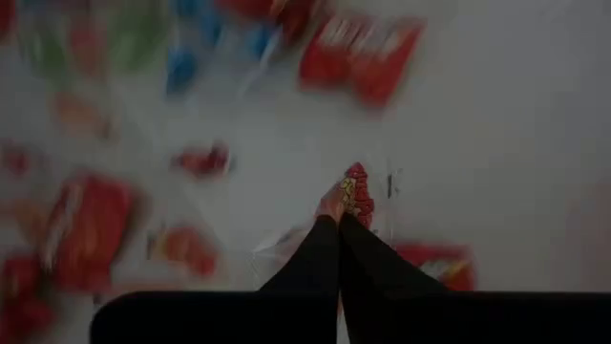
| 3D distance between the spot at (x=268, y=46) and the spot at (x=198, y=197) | 0.120 m |
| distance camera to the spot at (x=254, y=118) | 0.231 m |
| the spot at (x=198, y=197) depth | 0.225 m |
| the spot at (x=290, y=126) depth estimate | 0.226 m |
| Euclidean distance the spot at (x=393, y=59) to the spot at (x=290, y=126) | 0.083 m |
